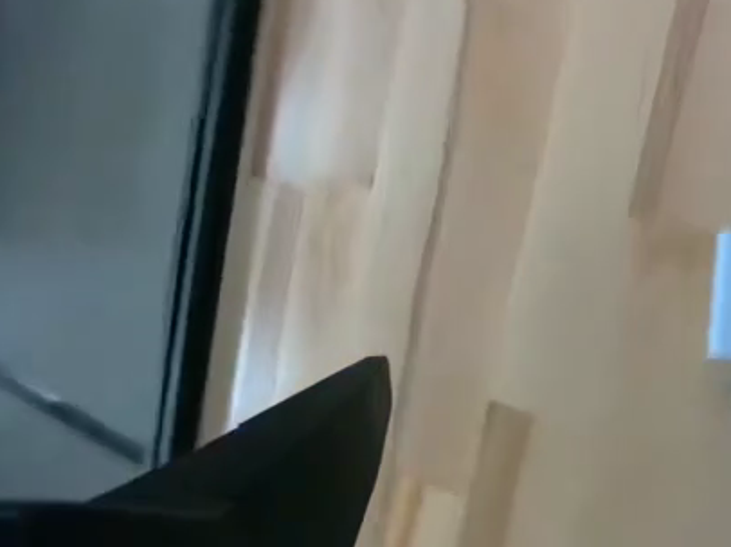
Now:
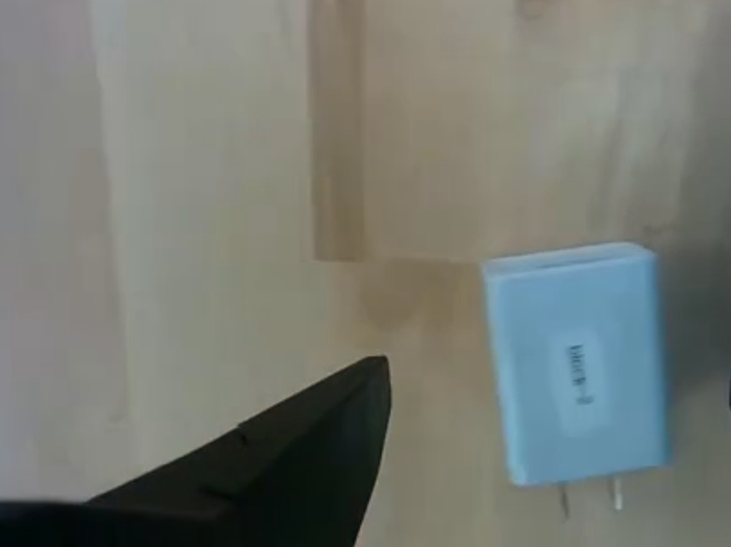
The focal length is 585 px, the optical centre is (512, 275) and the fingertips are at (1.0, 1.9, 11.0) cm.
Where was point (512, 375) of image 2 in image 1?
[719, 290]
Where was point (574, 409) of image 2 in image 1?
out of view
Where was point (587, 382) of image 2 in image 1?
out of view
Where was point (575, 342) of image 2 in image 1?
out of view
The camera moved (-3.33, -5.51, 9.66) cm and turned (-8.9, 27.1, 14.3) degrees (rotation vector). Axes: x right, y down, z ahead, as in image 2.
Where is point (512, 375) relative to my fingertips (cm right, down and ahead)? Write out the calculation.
In image 1: (719, 290)
Lens distortion: small
With the camera's turn undone = (719, 290) rotated by (8.9, -27.1, -14.3) degrees = (423, 184)
Parallax in y = 184 - 375 = -191 px
Pixels from centre = 184 - 275 = -91 px
Depth = (focal length · move down - pixels from centre · move ahead) / parallax = (585 · (-5.51) - (-91) · 9.66) / (-191) = (-3223.35 - (-879.06)) / (-191) = -2344.29 / (-191) = 12.3 cm
Right of the camera = (x - centre x) · depth / focal length = (512 - 512) · 12.3 / 585 = 0.0 cm
Down from the camera = (y - centre y) · depth / focal length = (375 - 275) · 12.3 / 585 = 2.1 cm
Offset = (right, down, depth) - fingertips = (0.0, 2.1, 12.3) - (1.0, 1.9, 11.0) = (-1.0, 0.2, 1.3) cm
Between the fingers? maybe
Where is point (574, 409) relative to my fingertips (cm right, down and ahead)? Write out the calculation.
In image 1: out of view, so can't triangulate
Depth ≈ 12.3 cm
Right of the camera = (x - centre x) · depth / focal length = (574 - 512) · 12.3 / 585 = 1.3 cm
Down from the camera = (y - centre y) · depth / focal length = (409 - 275) · 12.3 / 585 = 2.8 cm
Offset = (right, down, depth) - fingertips = (1.3, 2.8, 12.3) - (1.0, 1.9, 11.0) = (0.3, 0.9, 1.3) cm
Between the fingers? maybe
